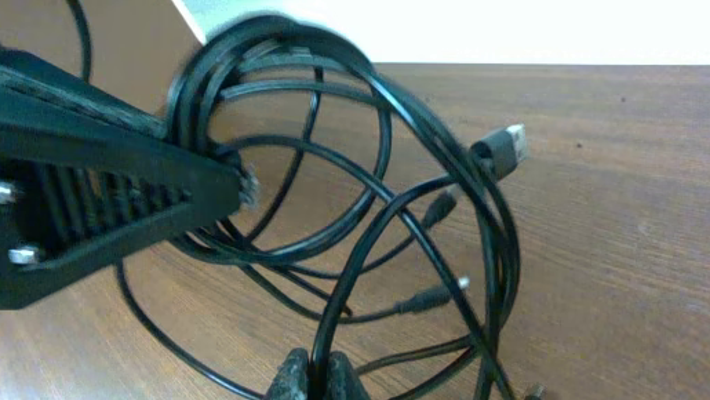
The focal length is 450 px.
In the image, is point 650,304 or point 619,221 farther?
point 619,221

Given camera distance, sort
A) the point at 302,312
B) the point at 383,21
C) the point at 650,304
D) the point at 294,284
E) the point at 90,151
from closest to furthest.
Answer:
1. the point at 90,151
2. the point at 650,304
3. the point at 302,312
4. the point at 294,284
5. the point at 383,21

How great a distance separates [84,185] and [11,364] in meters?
0.56

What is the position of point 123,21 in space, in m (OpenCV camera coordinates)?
(-0.458, -0.353, 0.857)

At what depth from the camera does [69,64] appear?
0.80 metres

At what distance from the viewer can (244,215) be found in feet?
1.77

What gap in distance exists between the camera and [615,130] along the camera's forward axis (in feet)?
1.34

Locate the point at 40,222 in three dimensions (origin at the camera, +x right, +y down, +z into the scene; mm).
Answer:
(-90, 6, 121)

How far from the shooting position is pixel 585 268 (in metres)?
0.33

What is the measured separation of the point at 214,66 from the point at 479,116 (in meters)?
0.42

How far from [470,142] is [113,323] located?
1.457ft

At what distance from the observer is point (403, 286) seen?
14.86 inches

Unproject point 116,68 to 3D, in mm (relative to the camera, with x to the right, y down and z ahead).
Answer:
(-476, -263, 863)

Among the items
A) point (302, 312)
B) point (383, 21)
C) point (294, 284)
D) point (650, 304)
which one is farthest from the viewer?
point (383, 21)

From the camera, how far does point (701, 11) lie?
0.40 meters

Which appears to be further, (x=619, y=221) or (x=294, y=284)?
(x=294, y=284)

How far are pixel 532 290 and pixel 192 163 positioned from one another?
0.28 meters

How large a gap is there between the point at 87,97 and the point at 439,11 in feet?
1.68

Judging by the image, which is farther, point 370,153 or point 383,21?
point 383,21

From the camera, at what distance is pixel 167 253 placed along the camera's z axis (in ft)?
1.79

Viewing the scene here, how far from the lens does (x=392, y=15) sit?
0.61m

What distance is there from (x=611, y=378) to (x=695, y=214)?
13.9 centimetres

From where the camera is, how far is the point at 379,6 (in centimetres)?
61.1
